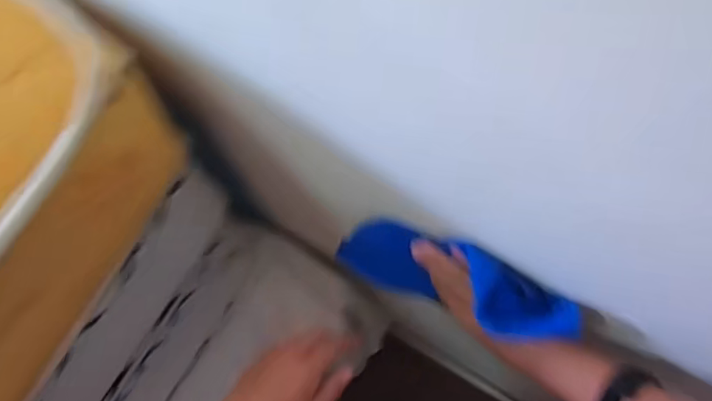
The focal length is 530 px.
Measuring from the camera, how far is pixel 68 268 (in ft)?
1.765

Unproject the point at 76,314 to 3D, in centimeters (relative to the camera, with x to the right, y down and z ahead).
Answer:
(-30.7, 12.5, 58.6)

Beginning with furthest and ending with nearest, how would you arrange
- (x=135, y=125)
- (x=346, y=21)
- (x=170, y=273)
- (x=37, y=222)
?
1. (x=346, y=21)
2. (x=170, y=273)
3. (x=135, y=125)
4. (x=37, y=222)

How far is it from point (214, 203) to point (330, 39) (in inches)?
23.73

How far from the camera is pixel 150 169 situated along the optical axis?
1.906 feet

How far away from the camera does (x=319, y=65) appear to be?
1.242 m

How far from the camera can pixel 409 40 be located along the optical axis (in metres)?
1.254

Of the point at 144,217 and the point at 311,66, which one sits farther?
the point at 311,66

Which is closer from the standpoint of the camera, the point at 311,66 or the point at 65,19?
the point at 65,19

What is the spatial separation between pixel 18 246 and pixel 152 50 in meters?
0.221

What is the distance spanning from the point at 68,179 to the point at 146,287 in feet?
0.800

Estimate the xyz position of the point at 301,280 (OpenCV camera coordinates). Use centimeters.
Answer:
(-10.9, 15.8, 105.9)

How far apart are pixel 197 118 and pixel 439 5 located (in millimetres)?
784

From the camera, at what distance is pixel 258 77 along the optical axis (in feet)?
3.908

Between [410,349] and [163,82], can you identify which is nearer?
[163,82]

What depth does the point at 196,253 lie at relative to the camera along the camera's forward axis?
2.637 ft

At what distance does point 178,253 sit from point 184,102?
232mm

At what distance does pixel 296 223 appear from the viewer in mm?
1014

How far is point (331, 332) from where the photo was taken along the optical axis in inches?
41.45

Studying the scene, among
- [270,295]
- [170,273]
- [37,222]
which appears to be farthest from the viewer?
[270,295]

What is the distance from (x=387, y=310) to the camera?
4.182 ft

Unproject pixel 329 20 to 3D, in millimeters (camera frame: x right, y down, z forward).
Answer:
(-61, -407, 1207)

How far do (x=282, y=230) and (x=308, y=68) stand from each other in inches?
16.54
